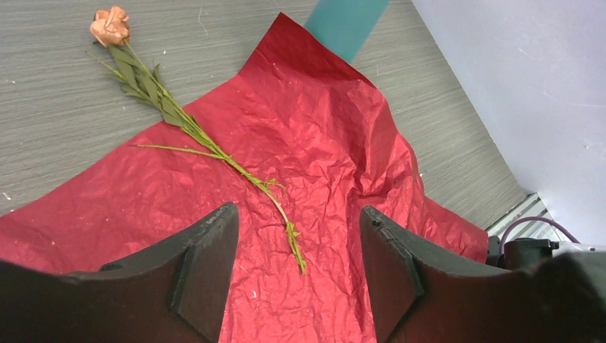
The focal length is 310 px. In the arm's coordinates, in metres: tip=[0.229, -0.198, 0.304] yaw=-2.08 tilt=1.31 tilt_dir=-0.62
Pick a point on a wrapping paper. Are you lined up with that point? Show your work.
Wrapping paper: pixel (297, 116)
Going straight down, the gripper lands at: (212, 271)
Gap right in the image ≈ 0.100 m
Gap up in the image ≈ 0.238 m
Image right, in the arm's axes = (cos(yaw), sin(yaw)) = (cos(-2.08), sin(-2.08)) = (-0.487, -0.873)
Image up, in the arm's axes = (-sin(yaw), cos(yaw)) = (0.873, -0.487)
Move = gap right × image right + gap up × image up = 0.100 × (-0.487, -0.873) + 0.238 × (0.873, -0.487) = (0.159, -0.203) m
New position = tip + move = (0.229, -0.198) + (0.159, -0.203) = (0.388, -0.401) m
Distance to move = √(0.159² + (-0.203)²) = 0.258 m
Lined up (within 0.02 m)? 0.258 ≥ 0.02, so no
